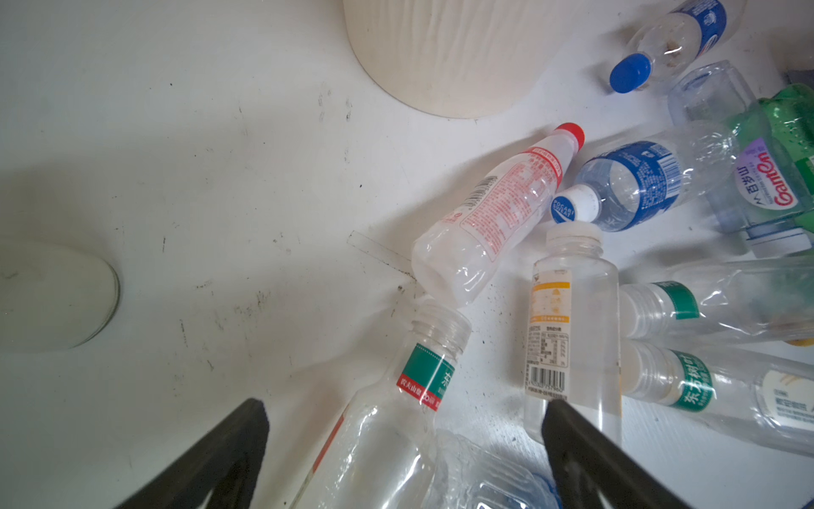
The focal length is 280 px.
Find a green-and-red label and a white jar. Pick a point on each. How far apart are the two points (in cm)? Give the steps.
Green-and-red label: pixel (427, 372), depth ≈ 17.7 cm
White jar: pixel (456, 57), depth ≈ 21.8 cm
Difference across the image ≈ 21.1 cm
Depth difference = 21.8 - 17.7 = 4.1 cm
Distance = √(difference across the image² + depth difference²) = √(21.1² + 4.1²) = 21.5 cm
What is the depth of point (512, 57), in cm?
22.0
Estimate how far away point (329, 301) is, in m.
0.224
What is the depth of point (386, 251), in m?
0.238
